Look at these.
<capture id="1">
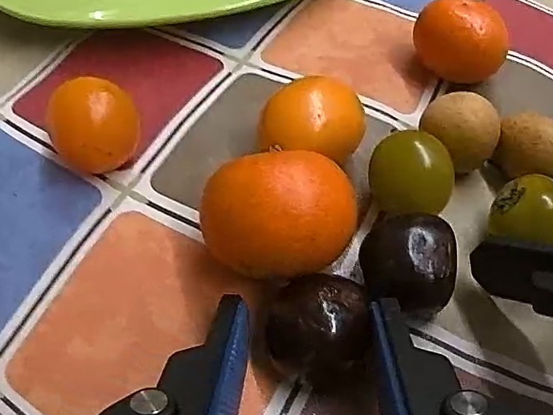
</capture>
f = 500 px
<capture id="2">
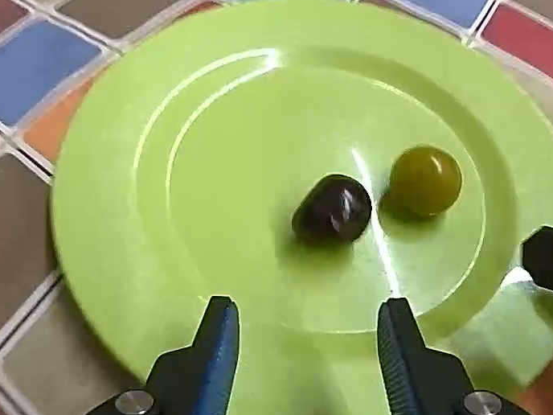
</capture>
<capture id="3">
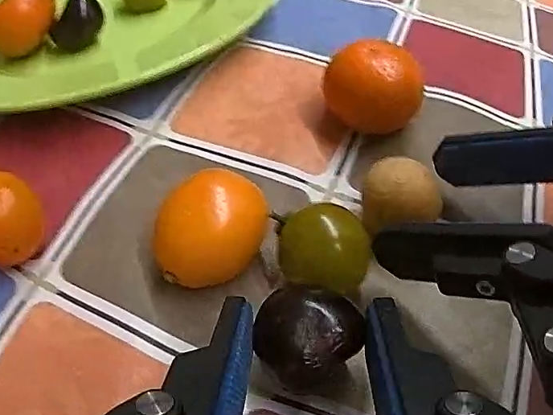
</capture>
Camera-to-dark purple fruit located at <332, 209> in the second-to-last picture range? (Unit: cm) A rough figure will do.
18 cm
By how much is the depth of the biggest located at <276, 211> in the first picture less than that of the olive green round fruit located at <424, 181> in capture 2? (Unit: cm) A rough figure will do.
7 cm
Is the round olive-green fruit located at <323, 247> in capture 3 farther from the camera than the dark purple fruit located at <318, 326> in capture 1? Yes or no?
yes
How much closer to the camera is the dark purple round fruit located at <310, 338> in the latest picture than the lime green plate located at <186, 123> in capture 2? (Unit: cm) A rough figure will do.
9 cm
